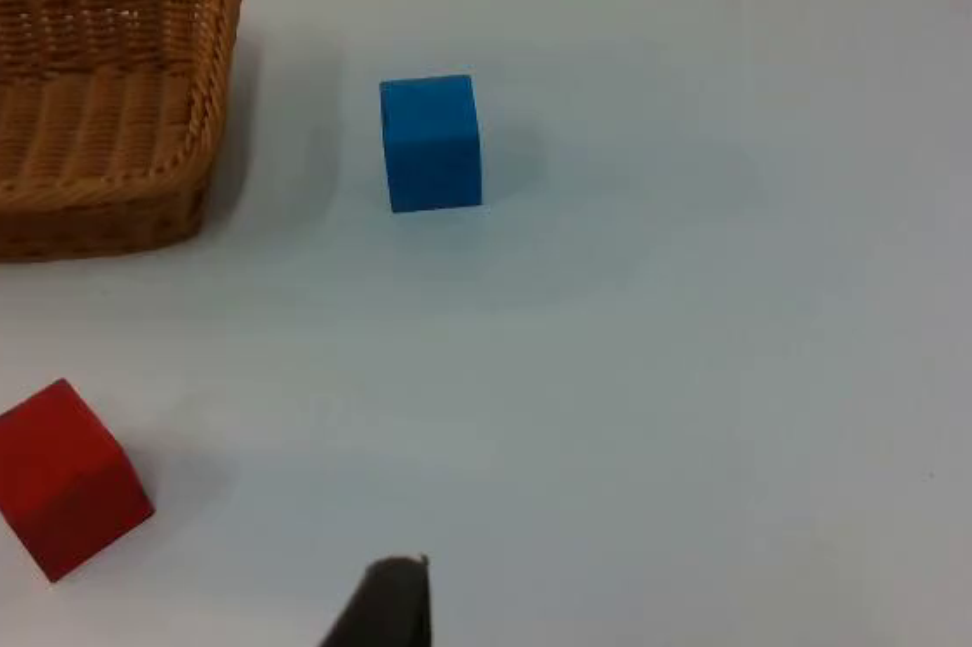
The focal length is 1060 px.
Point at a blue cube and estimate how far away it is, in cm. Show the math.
Location: (432, 133)
Edges: (425, 79), (437, 207)
Span in pixels = √((437 - 425)² + (207 - 79)²) = 129 px
True span ≈ 6.7 cm
Depth = focal length · true span / span in pixels = 1060 · 6.7 / 129 = 55.1 cm
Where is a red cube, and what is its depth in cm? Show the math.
Location: (49, 463)
Edges: (11, 408), (106, 546)
Span in pixels = √((106 - 11)² + (546 - 408)²) = 168 px
True span ≈ 6.8 cm
Depth = focal length · true span / span in pixels = 1060 · 6.8 / 168 = 42.9 cm
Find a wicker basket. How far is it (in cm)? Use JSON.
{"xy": [77, 80], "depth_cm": 63.0}
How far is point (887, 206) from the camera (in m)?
0.551
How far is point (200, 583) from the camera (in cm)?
43.0
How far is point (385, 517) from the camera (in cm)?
44.6
